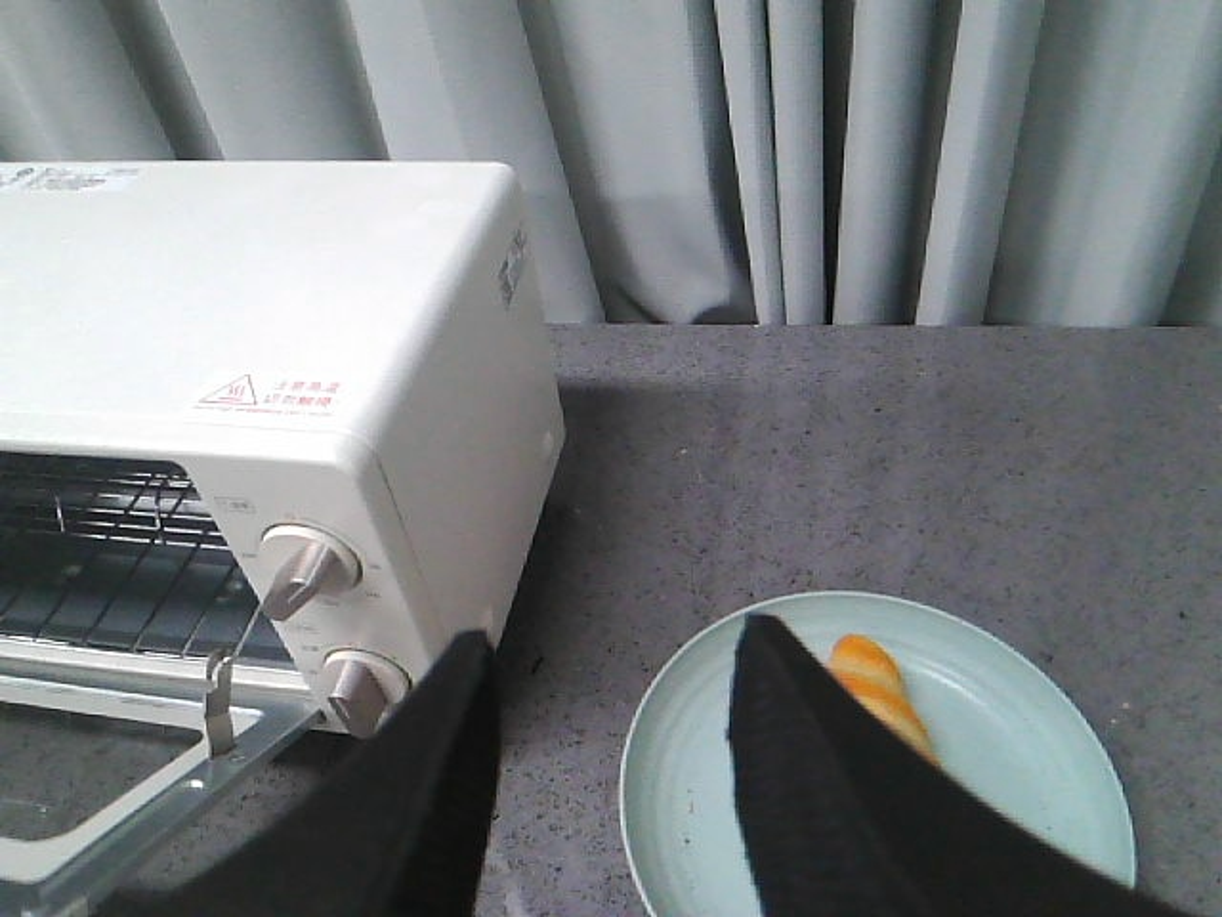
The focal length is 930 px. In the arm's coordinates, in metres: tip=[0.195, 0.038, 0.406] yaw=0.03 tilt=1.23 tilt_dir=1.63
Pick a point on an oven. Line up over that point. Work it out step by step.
Oven: pixel (287, 363)
Going straight down, the gripper lands: below the picture
Error right in the picture ≈ -0.128 m
Error up in the picture ≈ 0.213 m
Picture right, in the arm's axes = (cos(yaw), sin(yaw)) = (cos(0.03), sin(0.03)) = (1.000, 0.030)
Picture up, in the arm's axes = (-sin(yaw), cos(yaw)) = (-0.030, 1.000)
Move = error right × picture right + error up × picture up = -0.128 × (1.000, 0.030) + 0.213 × (-0.030, 1.000) = (-0.134, 0.209) m
Goal = tip + move = (0.195, 0.038) + (-0.134, 0.209) = (0.061, 0.247) m
Length of the move = √((-0.134)² + 0.209²) = 0.248 m
Lined up before moving (within 0.02 m)? 0.248 ≥ 0.02, so no
